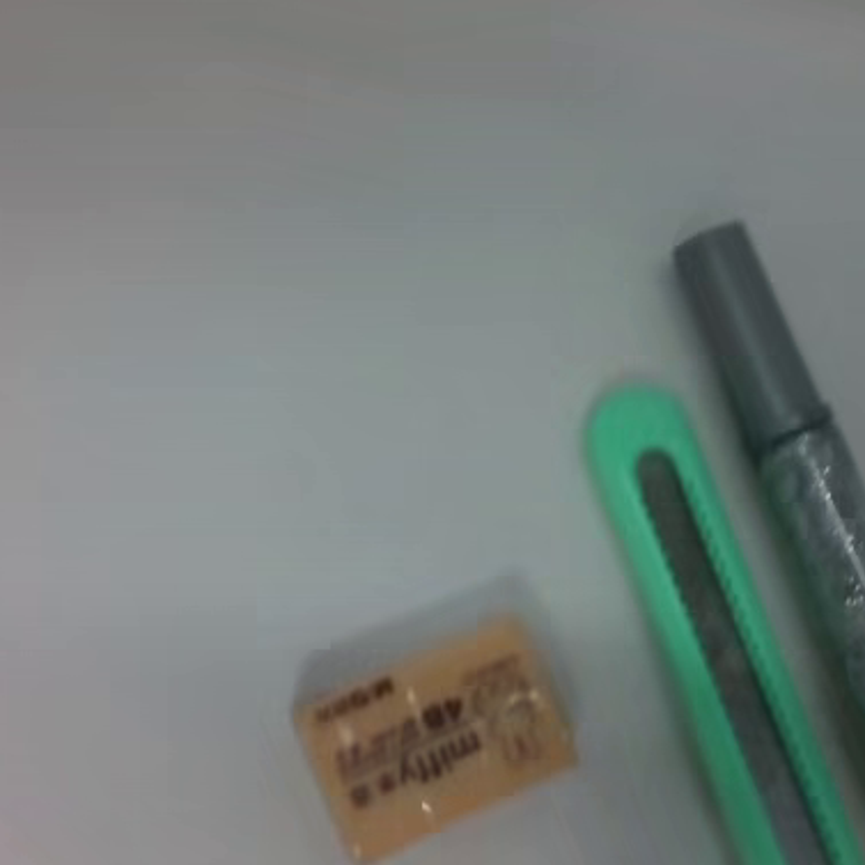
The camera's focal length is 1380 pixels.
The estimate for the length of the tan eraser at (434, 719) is 3.2 cm.
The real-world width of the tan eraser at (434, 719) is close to 2.2 cm.
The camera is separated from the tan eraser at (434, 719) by 17.8 cm.
